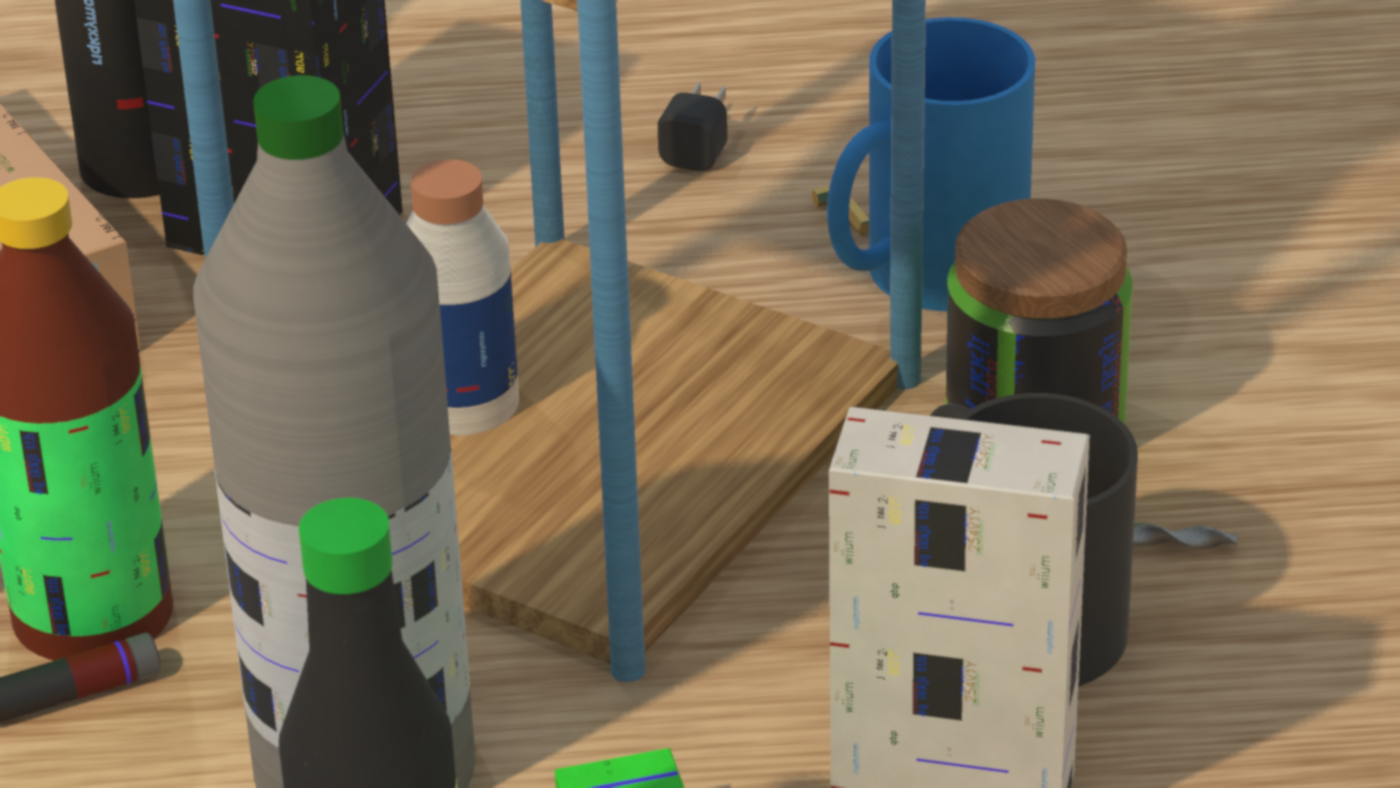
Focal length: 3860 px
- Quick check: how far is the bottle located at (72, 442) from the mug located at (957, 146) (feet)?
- They're about 1.4 feet apart.
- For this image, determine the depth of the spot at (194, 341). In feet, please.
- Its depth is about 5.8 feet.
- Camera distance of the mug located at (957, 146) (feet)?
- It's about 5.6 feet away.
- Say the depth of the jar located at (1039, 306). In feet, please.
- Around 5.3 feet.
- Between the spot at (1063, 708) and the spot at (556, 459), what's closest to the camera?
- The spot at (1063, 708) is closer.
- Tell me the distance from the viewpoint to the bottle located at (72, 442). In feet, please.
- Roughly 5.0 feet.
